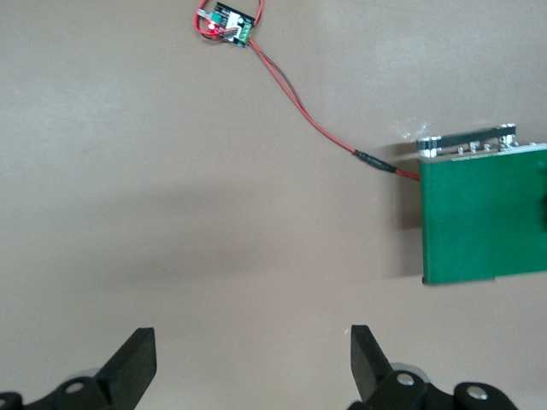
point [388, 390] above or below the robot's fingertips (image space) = below
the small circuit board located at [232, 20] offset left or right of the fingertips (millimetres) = 41 to the left
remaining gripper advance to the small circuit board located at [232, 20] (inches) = 9.7
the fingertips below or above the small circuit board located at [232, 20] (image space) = below
